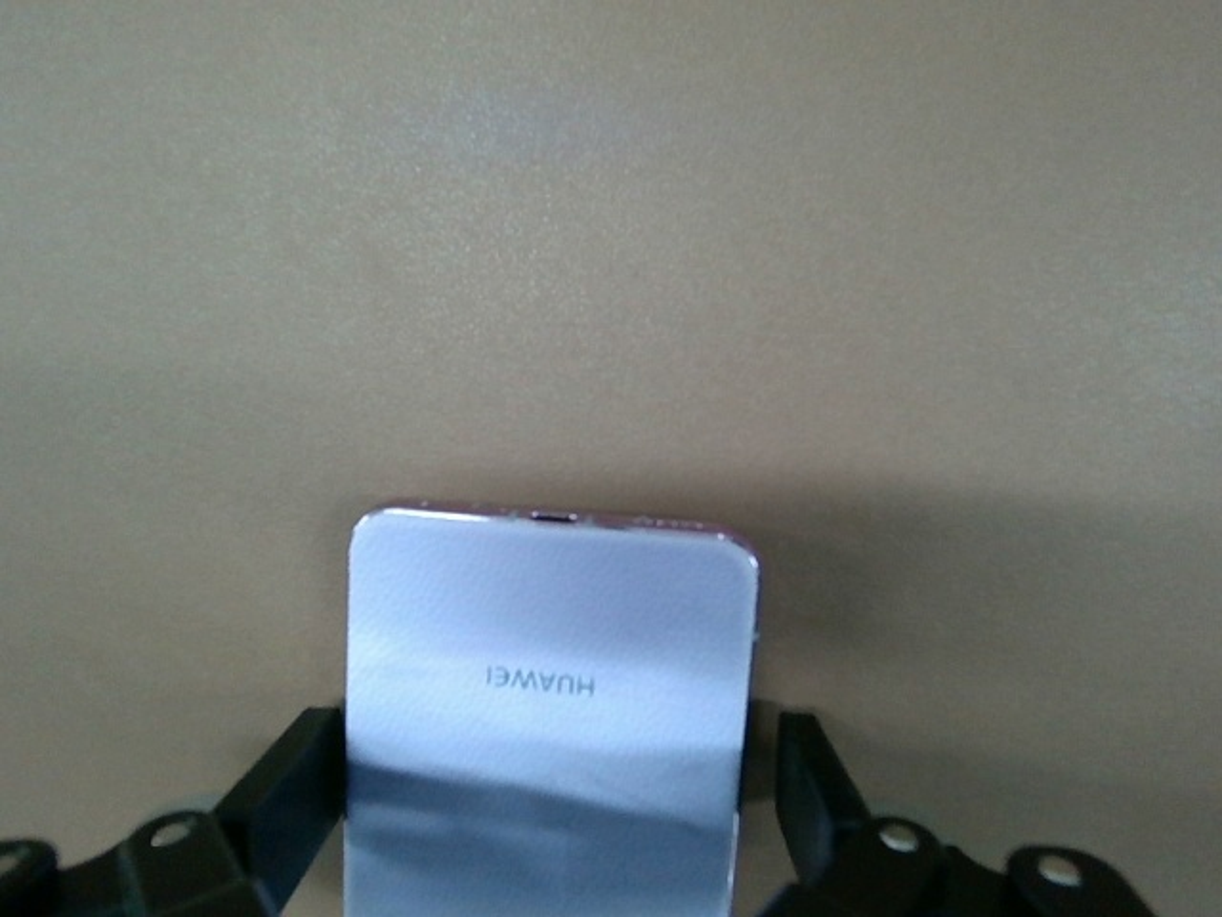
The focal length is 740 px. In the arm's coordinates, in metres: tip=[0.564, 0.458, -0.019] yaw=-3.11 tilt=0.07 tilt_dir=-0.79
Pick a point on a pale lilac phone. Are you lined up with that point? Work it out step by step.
Pale lilac phone: pixel (548, 707)
Going straight down, the gripper lands at: (567, 730)
Offset right in the picture ~ 0.000 m
Offset up in the picture ~ 0.017 m
Picture right, in the arm's axes = (cos(yaw), sin(yaw)) = (cos(-3.11), sin(-3.11)) = (-1.000, -0.032)
Picture up, in the arm's axes = (-sin(yaw), cos(yaw)) = (0.032, -1.000)
Move = offset right * picture right + offset up * picture up = 0.000 * (-1.000, -0.032) + 0.017 * (0.032, -1.000) = (0.001, -0.017) m
Target = tip + move = (0.564, 0.458) + (0.001, -0.017) = (0.565, 0.441) m
Length of the move = sqrt(0.001**2 + (-0.017)**2) = 0.017 m
Lined up (within 0.02 m)? 0.017 < 0.02, so yes
